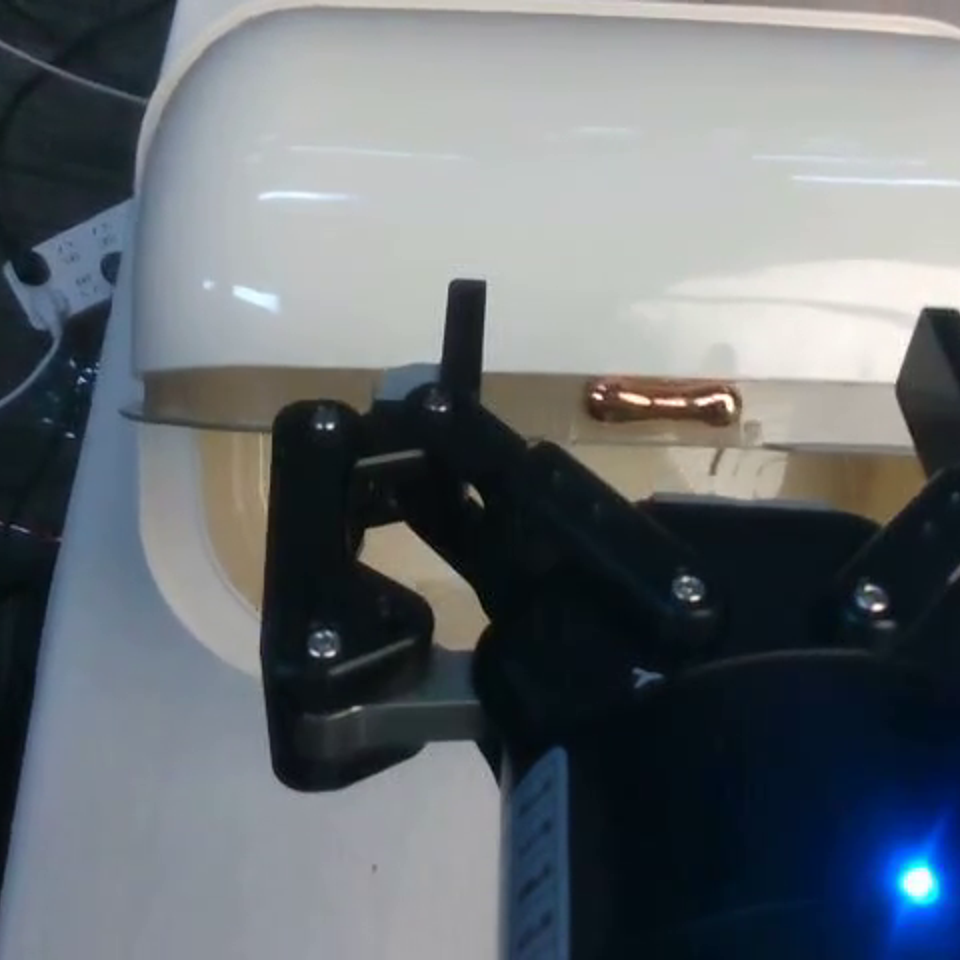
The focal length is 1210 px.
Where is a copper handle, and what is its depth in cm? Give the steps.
Location: (665, 401)
Edge pixels: (584, 398), (740, 404)
Size in the image = √((740 − 584)² + (404 − 398)²) = 156 px
Real size ≈ 4.4 cm
Depth = focal length × real size ÷ size in the image = 1210 × 4.4 ÷ 156 = 34.1 cm
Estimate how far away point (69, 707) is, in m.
0.62
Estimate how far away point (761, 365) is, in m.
0.34
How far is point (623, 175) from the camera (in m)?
0.35
